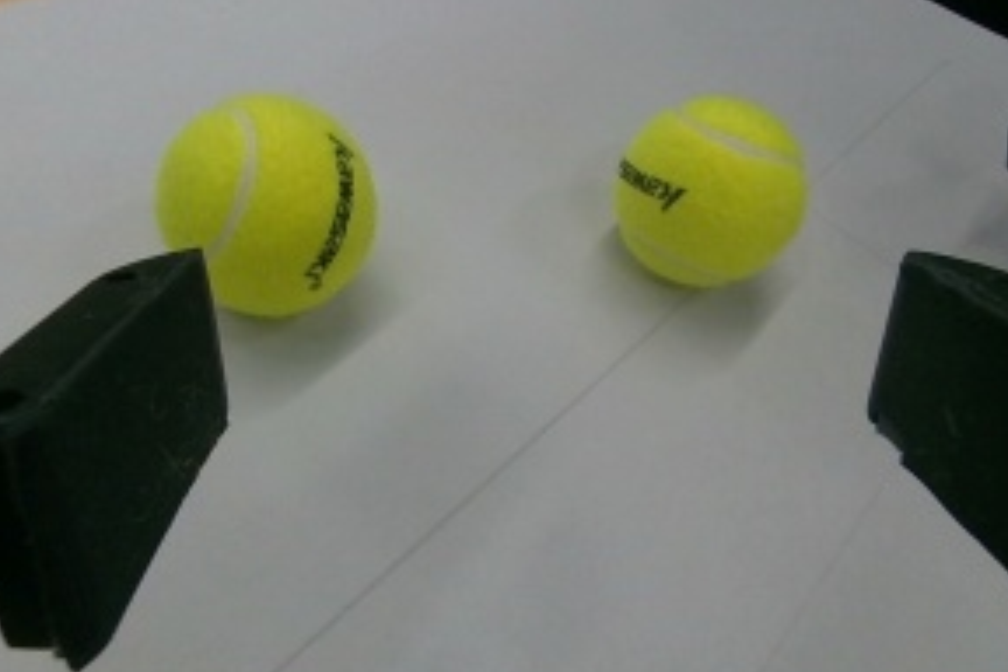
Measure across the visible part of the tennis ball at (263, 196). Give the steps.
Physical size: about 6.3 cm
Edge pixels: (194, 117), (342, 285)
Apparent size = sqrt((342 - 194)^2 + (285 - 117)^2) = 224 px
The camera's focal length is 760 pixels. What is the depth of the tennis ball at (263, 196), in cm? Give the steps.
Distance from the camera = focal length * physical size / apparent size = 760 * 6.3 / 224 = 21.4 cm
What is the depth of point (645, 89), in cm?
36.4
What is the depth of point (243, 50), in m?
0.33
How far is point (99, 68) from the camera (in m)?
0.31
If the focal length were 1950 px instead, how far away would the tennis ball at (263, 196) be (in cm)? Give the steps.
Distance from the camera = focal length * physical size / apparent size = 1950 * 6.3 / 224 = 54.8 cm
